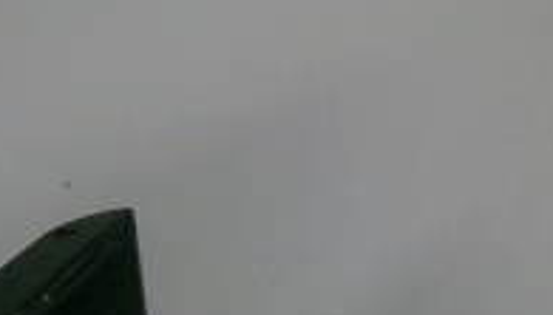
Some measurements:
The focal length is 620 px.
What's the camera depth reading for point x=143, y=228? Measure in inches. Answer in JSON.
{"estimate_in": 6.9}
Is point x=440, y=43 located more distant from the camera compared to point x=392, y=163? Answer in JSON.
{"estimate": true}
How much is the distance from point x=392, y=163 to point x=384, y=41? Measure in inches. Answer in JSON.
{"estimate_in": 2.4}
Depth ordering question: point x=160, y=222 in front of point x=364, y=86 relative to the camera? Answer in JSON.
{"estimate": true}
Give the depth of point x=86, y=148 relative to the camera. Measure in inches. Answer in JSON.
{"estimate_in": 7.6}
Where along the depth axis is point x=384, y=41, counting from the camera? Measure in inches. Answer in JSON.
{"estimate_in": 9.2}
